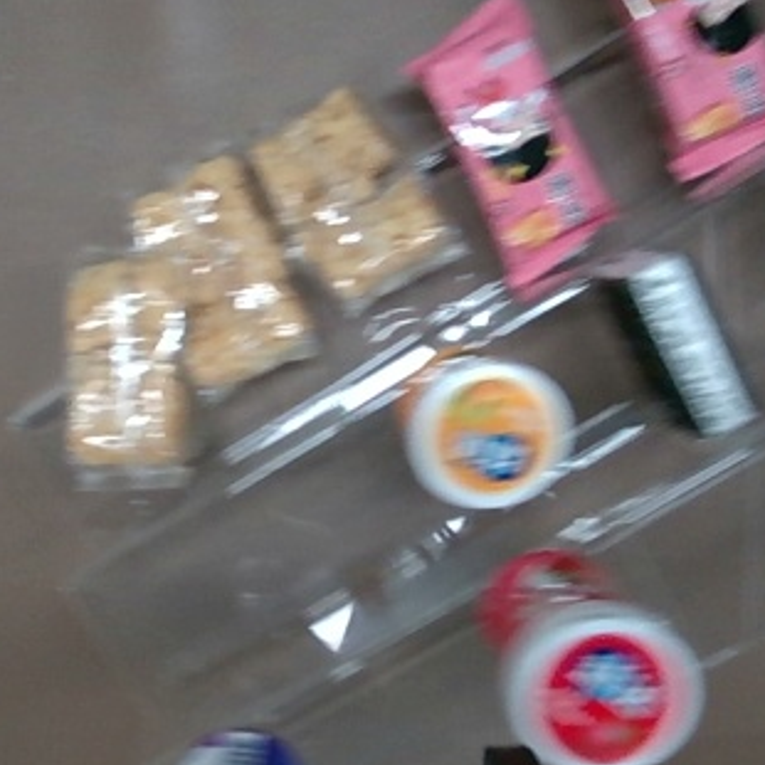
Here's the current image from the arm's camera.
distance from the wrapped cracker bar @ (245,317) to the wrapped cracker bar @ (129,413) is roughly 7.4 cm
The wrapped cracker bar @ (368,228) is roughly 6.3 cm across.
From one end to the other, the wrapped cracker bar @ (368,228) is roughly 10.0 cm.
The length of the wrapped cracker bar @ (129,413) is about 11.1 cm.
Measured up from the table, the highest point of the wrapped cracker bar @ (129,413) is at 6.6 cm.
